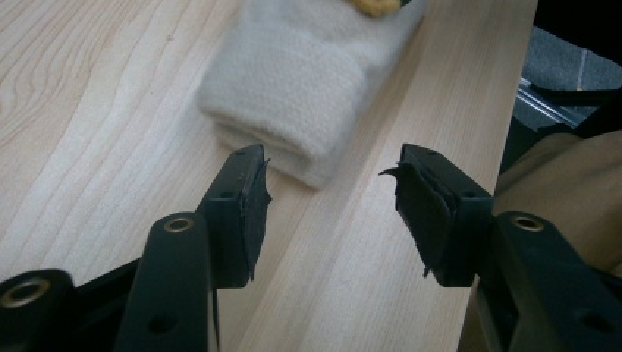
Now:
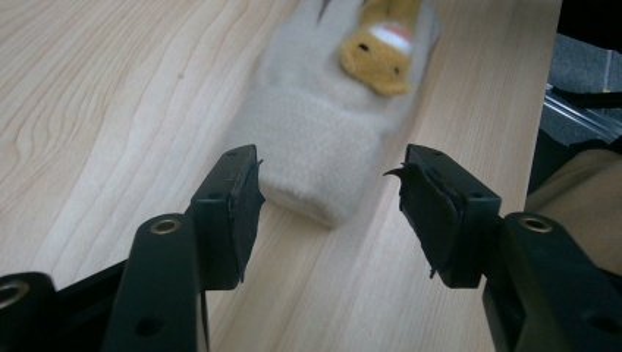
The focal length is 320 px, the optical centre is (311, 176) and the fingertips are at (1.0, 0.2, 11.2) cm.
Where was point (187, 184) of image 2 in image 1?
[175, 143]
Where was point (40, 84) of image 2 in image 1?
[22, 37]
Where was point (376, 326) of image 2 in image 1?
[356, 282]
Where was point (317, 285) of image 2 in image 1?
[301, 243]
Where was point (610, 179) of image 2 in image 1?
[573, 158]
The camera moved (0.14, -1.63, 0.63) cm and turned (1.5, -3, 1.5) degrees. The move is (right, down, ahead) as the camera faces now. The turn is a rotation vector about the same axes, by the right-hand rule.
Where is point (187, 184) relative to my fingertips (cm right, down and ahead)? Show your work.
Same point in image 1: (175, 143)
Lens distortion: small
With the camera's turn undone = (175, 143) rotated by (-1.5, 3, -1.5) degrees = (194, 155)
Shift in y = 155 - 184 = -29 px
Pixels from centre = 155 - 176 = -21 px
Depth = (focal length * move down - pixels from centre * move ahead) / shift = (320 * (-1.63) - (-21) * 0.63) / (-29) = (-521.6 - (-13.23)) / (-29) = -508.37 / (-29) = 17.5 cm
Right of the camera = (x - centre x) * depth / focal length = (187 - 311) * 17.5 / 320 = -6.8 cm
Down from the camera = (y - centre y) * depth / focal length = (184 - 176) * 17.5 / 320 = 0.4 cm
Offset = (right, down, depth) - fingertips = (-6.8, 0.4, 17.5) - (1.0, 0.2, 11.2) = (-7.8, 0.2, 6.3) cm
If I closed now, would that point be between the fingertips? no
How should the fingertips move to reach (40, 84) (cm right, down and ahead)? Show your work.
Same point in image 1: (22, 37)
Lens distortion: small
With the camera's turn undone = (22, 37) rotated by (-1.5, 3, -1.5) degrees = (51, 60)
Shift in y = 60 - 84 = -24 px
Pixels from centre = 60 - 176 = -116 px
Depth = (focal length * move down - pixels from centre * move ahead) / shift = (320 * (-1.63) - (-116) * 0.63) / (-24) = (-521.6 - (-73.08)) / (-24) = -448.52 / (-24) = 18.7 cm
Right of the camera ≈ -16.0 cm
Down from the camera ≈ -5.4 cm
Offset = (right, down, depth) - fingertips = (-16.0, -5.4, 18.7) - (1.0, 0.2, 11.2) = (-17.0, -5.6, 7.5) cm
If I closed now, would that point be between the fingertips? no
